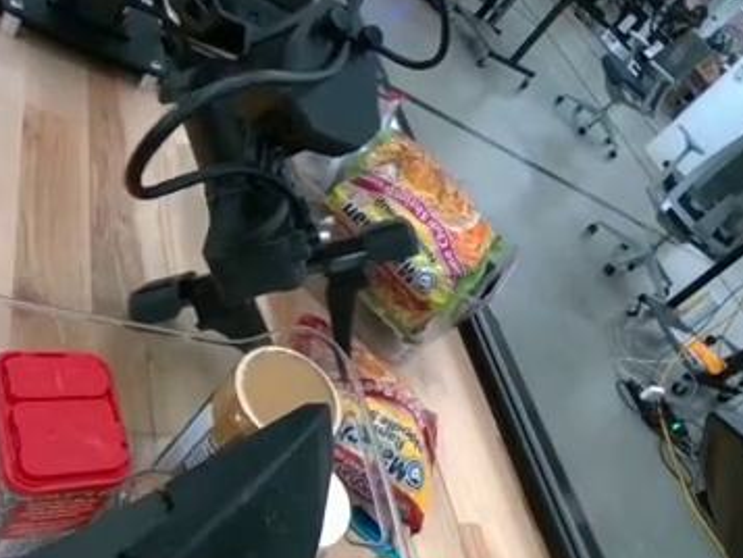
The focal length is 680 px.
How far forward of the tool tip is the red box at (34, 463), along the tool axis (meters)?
0.127
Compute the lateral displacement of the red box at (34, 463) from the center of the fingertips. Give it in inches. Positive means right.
-6.9
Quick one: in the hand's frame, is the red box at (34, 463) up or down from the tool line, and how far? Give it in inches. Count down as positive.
3.4
